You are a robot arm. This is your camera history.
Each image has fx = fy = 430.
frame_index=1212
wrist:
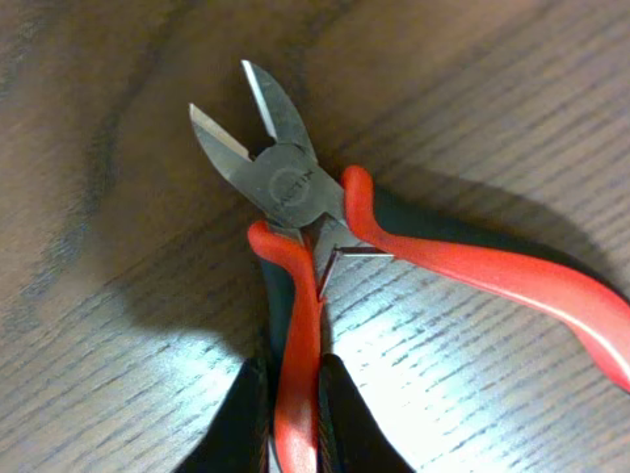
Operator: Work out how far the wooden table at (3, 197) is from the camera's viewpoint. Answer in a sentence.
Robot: Seen from the camera, the wooden table at (3, 197) lies at a depth of 8.0 cm.
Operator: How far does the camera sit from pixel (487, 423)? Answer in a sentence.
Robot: The distance between the camera and pixel (487, 423) comes out to 10.8 cm.
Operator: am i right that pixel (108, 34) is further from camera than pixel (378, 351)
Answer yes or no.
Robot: no
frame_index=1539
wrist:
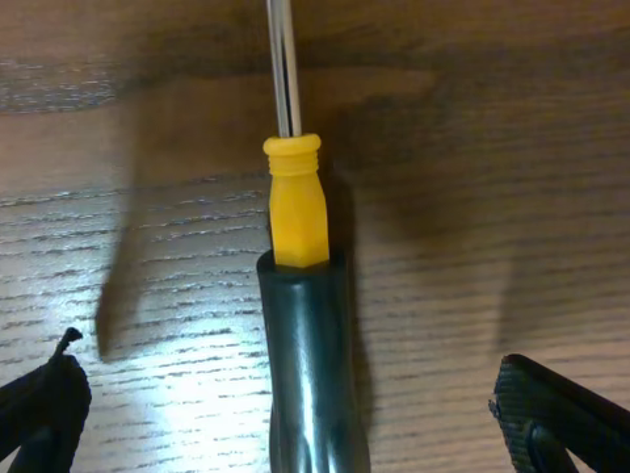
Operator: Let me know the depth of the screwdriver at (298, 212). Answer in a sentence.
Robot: Looking through the camera, the screwdriver at (298, 212) is about 7.9 cm away.
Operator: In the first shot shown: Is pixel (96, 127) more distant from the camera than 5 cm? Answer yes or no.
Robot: yes
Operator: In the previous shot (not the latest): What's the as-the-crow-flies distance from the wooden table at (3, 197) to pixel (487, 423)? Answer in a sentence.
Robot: From the wooden table at (3, 197) to pixel (487, 423) it is 12.1 cm.
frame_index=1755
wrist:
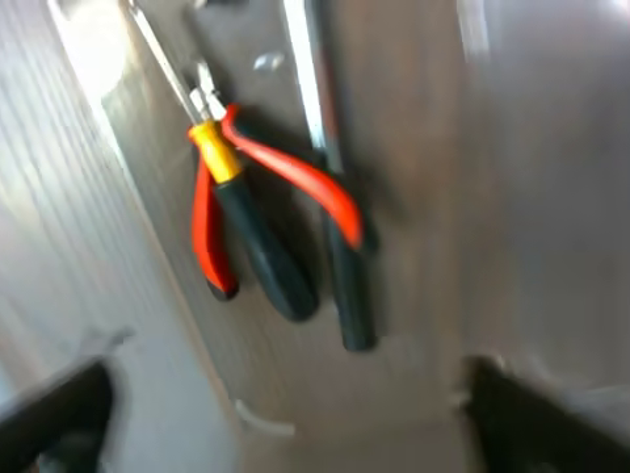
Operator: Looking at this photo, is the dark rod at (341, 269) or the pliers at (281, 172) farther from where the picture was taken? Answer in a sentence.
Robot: Of the dark rod at (341, 269) and the pliers at (281, 172), the camera is farther from the dark rod.
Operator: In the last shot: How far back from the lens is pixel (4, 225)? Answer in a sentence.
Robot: The photo places pixel (4, 225) at a depth of 20.9 cm.
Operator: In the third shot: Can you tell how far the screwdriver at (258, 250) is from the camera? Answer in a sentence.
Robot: The screwdriver at (258, 250) sits 18.5 cm from the camera.
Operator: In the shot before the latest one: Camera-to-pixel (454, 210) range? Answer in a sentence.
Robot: The estimated depth of pixel (454, 210) from the camera is 9.3 cm.
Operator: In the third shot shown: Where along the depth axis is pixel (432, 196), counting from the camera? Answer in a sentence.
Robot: Judging by eye, pixel (432, 196) is 19.4 cm from the camera.
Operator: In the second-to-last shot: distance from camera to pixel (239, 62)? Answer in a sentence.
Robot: The photo places pixel (239, 62) at a depth of 8.0 cm.
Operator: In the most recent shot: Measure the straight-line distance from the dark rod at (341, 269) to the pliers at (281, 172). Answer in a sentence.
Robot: The pliers at (281, 172) lie at a distance from the dark rod at (341, 269) of about 5.6 cm.
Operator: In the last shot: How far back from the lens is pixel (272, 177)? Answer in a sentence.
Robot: Looking through the camera, pixel (272, 177) is about 19.2 cm away.
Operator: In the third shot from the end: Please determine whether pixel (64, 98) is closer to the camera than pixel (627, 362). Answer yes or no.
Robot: yes
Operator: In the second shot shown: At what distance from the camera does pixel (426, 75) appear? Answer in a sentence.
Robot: Along the camera's viewing axis, pixel (426, 75) is 8.3 cm out.
